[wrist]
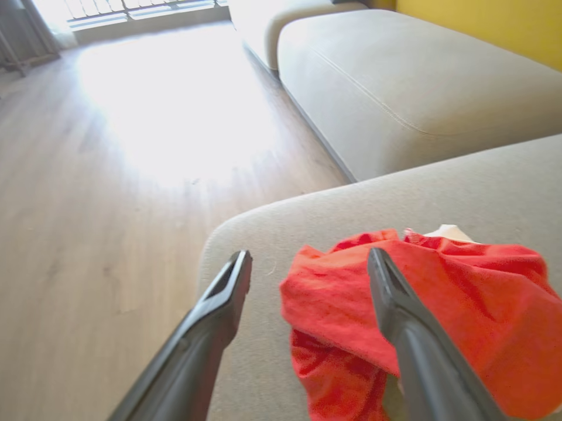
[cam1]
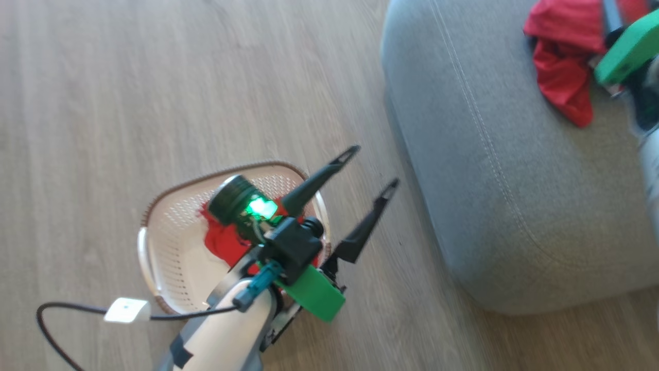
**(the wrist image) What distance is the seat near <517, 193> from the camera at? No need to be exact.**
38cm.

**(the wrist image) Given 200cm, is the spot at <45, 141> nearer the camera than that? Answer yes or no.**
Yes.

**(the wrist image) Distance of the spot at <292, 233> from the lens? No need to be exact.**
38cm.

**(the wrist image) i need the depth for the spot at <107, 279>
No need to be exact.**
81cm.

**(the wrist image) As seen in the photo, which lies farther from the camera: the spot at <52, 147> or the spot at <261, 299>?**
The spot at <52, 147>.

